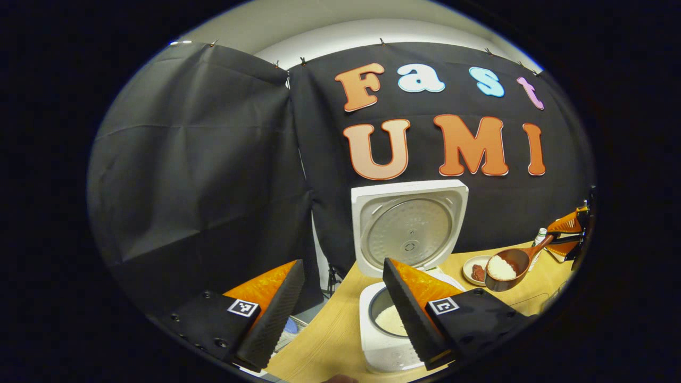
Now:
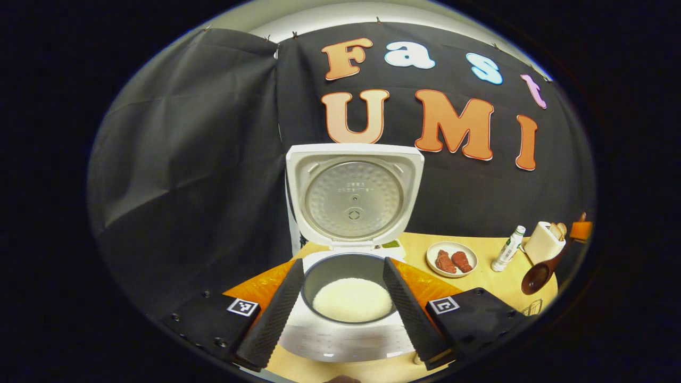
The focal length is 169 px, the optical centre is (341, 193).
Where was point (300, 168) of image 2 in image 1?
[363, 210]
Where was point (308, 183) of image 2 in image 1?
[371, 224]
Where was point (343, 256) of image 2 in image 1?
hidden
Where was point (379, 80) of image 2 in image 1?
[396, 108]
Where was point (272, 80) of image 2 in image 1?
[289, 112]
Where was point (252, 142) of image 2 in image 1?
[279, 179]
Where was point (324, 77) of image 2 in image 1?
[342, 108]
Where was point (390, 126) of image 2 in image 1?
[414, 156]
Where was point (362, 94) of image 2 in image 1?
[383, 126]
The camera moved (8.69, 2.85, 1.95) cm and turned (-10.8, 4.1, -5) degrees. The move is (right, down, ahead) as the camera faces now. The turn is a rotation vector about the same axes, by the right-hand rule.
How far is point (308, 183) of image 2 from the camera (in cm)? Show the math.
Same point in image 1: (371, 224)
Lens distortion: small
Corrected for the turn = (371, 224) rotated by (10.8, -4.1, 5) degrees = (357, 194)
Parallax in x = 357 - 308 = 49 px
Pixels from centre = 357 - 341 = 16 px
Depth = (focal length · move right - pixels from centre · move ahead) / parallax = (169 · 8.69 - 16 · 1.95) / 49 = (1468.61 - 31.2) / 49 = 1437.41 / 49 = 29.3 cm
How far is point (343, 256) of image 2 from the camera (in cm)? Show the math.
Same point in image 1: hidden, so can't triangulate
Depth by eye ≈ 34.7 cm
